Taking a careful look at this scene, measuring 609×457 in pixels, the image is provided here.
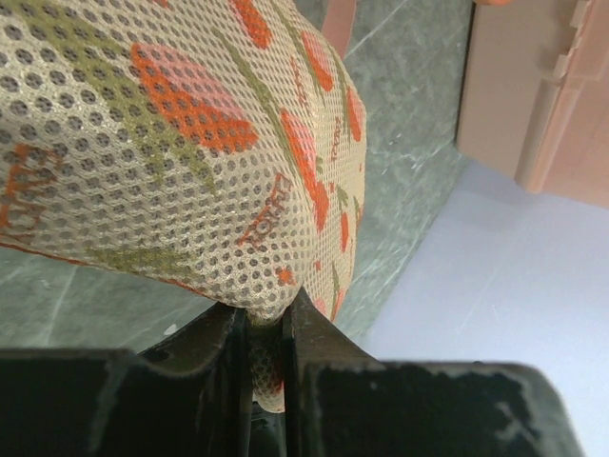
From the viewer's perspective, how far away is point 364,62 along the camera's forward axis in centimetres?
31.6

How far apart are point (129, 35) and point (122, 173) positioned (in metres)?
0.03

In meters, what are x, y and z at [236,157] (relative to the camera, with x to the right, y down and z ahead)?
(-0.016, -0.017, 0.097)

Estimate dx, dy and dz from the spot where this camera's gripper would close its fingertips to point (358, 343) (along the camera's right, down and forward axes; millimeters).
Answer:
(100, 170, 527)

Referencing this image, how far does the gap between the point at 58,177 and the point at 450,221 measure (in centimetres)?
69.3

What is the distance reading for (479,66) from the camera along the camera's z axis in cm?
44.6

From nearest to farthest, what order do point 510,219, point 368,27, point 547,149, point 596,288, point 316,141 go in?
point 316,141, point 368,27, point 547,149, point 596,288, point 510,219

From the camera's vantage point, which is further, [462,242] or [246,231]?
[462,242]

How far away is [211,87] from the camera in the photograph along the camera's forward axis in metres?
0.10

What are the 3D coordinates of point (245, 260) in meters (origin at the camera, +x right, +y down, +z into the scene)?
(-0.015, 0.008, 0.106)

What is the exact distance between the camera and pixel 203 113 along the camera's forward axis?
9.0cm

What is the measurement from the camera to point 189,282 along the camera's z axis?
10.0 centimetres

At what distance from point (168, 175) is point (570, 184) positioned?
0.51 metres

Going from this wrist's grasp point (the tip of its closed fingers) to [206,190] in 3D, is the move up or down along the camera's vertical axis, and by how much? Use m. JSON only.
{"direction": "up", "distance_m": 0.027}

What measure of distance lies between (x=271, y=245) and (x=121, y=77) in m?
0.05

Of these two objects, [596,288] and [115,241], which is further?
[596,288]

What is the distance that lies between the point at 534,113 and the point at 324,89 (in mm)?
346

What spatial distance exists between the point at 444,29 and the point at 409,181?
0.17m

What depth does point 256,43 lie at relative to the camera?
0.13m

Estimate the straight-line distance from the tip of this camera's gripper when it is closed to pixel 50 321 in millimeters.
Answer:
133

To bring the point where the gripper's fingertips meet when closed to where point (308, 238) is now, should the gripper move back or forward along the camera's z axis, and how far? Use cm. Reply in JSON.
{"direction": "back", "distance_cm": 2.4}

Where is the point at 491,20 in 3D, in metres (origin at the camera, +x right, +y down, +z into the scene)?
(0.181, -0.201, 0.403)

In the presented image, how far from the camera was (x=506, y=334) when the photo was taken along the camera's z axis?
62.1 cm

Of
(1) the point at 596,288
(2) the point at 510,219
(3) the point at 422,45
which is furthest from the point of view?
(2) the point at 510,219

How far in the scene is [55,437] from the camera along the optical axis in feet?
0.10

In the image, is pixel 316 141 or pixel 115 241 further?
pixel 316 141

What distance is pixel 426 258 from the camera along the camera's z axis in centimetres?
70.1
